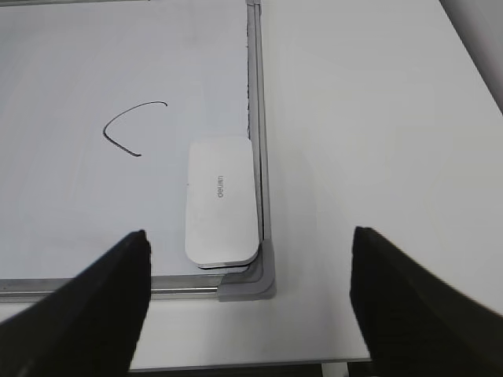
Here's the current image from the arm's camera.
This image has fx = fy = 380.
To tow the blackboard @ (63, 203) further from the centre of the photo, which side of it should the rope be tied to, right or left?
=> left
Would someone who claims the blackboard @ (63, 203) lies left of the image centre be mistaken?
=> no
